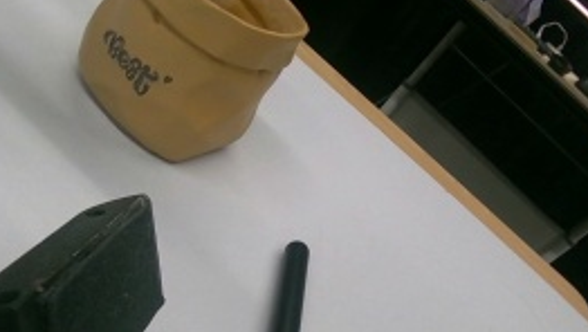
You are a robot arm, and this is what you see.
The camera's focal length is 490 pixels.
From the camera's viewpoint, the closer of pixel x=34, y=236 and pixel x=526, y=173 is pixel x=34, y=236.
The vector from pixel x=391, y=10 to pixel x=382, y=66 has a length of 0.6 ft.
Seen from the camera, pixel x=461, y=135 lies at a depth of 5.4 ft.
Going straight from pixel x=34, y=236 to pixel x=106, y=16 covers 0.3 ft.
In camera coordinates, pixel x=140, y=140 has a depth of 0.7 ft.
